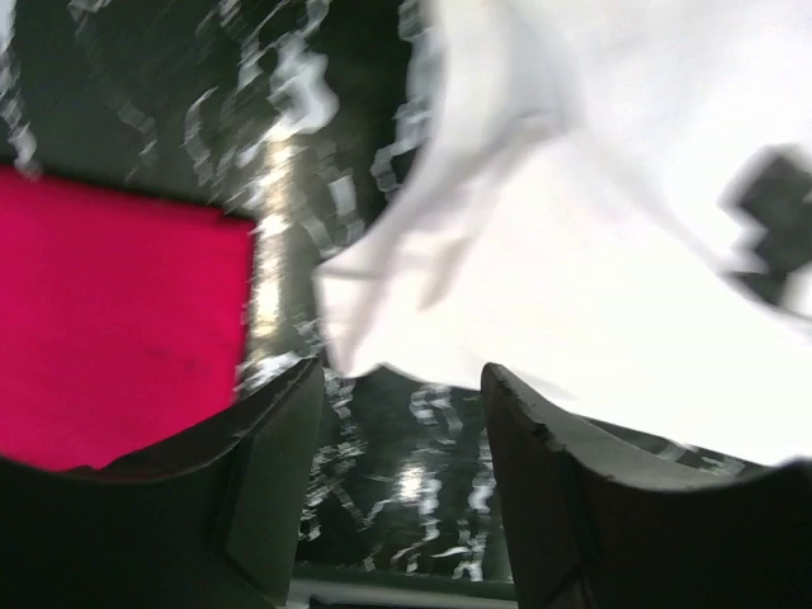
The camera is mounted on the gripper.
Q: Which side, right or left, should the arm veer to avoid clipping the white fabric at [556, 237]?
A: left
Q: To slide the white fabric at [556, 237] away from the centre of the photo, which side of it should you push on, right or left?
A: left
